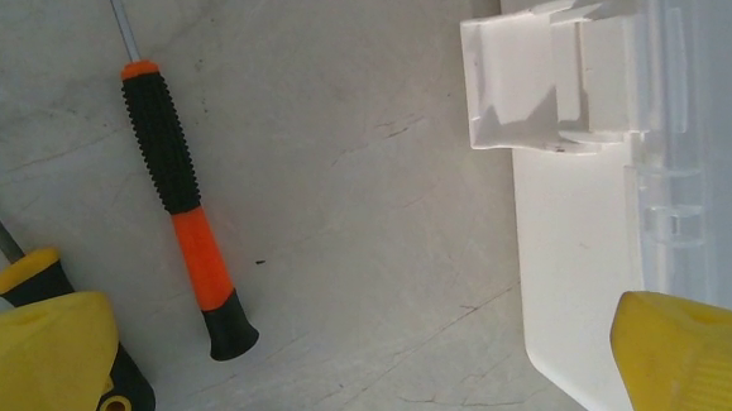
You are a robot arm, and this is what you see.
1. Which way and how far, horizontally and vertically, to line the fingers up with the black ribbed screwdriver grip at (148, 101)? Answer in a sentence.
Correction is 2.5 inches to the left and 0.7 inches up.
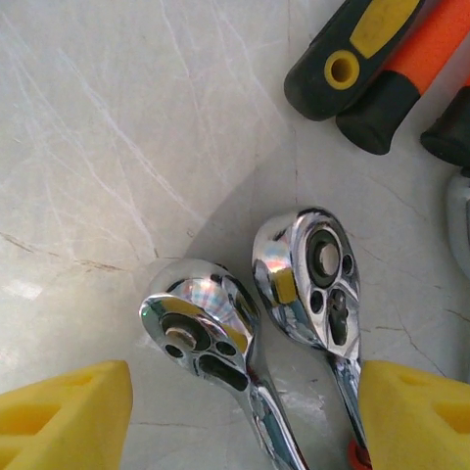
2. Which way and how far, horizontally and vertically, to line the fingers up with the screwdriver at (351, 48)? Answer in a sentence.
Correction is 0.9 inches to the right and 2.9 inches up.
